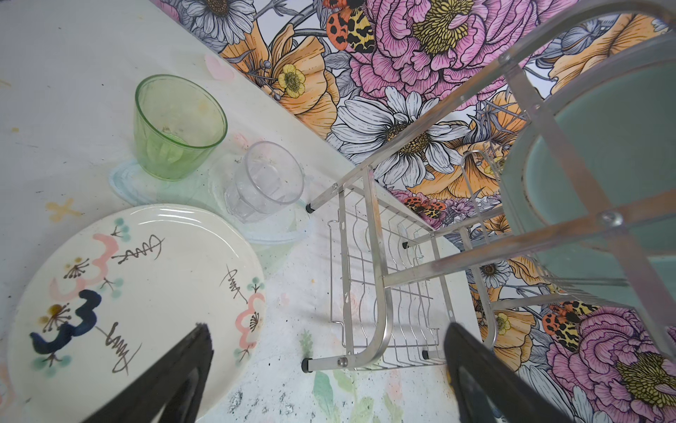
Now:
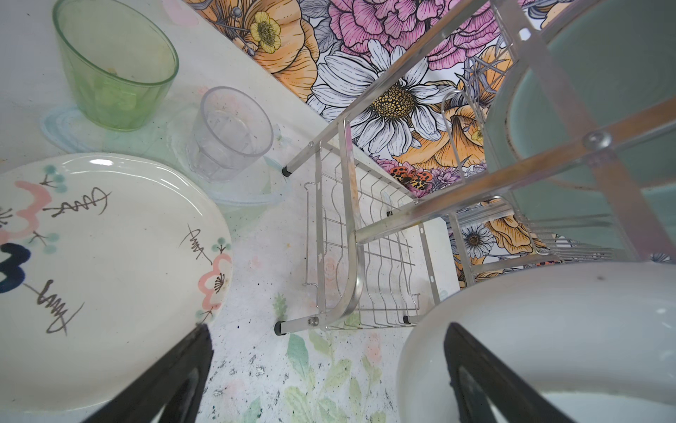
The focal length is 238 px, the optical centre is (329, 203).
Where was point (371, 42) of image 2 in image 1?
[388, 89]
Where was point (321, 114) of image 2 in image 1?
[339, 150]
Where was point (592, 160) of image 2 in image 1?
[606, 233]
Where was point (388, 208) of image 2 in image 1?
[404, 240]
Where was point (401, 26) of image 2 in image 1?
[416, 76]
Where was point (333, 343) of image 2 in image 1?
[356, 380]
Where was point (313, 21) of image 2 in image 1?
[335, 72]
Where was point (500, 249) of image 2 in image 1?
[517, 279]
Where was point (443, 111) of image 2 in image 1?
[456, 147]
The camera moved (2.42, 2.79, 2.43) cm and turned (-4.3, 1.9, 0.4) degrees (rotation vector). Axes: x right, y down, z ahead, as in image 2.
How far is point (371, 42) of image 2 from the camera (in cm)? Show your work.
In image 1: (388, 89)
Lens distortion: small, but non-square pixels can throw off triangulation
Depth by eye ≈ 44.7 cm
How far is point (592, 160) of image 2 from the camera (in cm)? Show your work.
In image 1: (606, 233)
Lens distortion: small
Corrected for the turn = (606, 233) rotated by (4.3, -1.9, -0.4) degrees = (587, 212)
Shift in y = 212 - 160 = 52 px
Pixels from centre = 212 - 203 = 9 px
Depth = (focal length × move down - pixels from centre × move ahead) / shift = (238 × 2.79 - 9 × 2.43) / 52 = (664.02 - 21.87) / 52 = 642.15 / 52 = 12.3 cm
